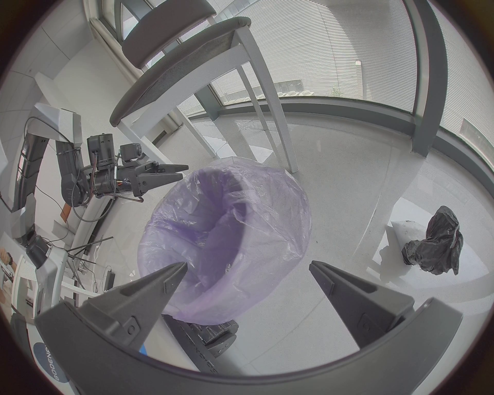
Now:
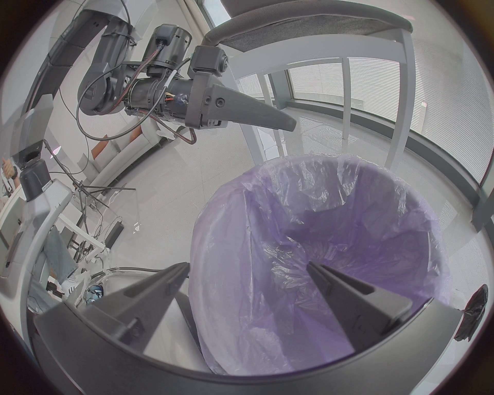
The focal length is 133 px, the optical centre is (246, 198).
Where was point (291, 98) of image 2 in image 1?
[220, 106]
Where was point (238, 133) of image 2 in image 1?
[183, 155]
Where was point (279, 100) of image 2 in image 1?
[211, 112]
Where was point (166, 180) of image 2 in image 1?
[136, 219]
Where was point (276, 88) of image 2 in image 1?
[204, 103]
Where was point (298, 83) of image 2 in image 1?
[221, 92]
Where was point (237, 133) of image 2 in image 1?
[182, 155]
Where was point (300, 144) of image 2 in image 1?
[229, 149]
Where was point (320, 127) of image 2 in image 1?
[245, 127]
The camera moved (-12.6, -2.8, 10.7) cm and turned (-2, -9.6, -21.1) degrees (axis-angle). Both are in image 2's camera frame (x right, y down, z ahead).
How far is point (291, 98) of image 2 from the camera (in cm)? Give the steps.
Same point in image 1: (220, 106)
Lens distortion: too large to triangulate
Estimated depth ≈ 95.8 cm
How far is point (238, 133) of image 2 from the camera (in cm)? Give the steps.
Same point in image 1: (183, 155)
Lens distortion: too large to triangulate
Estimated depth ≈ 95.8 cm
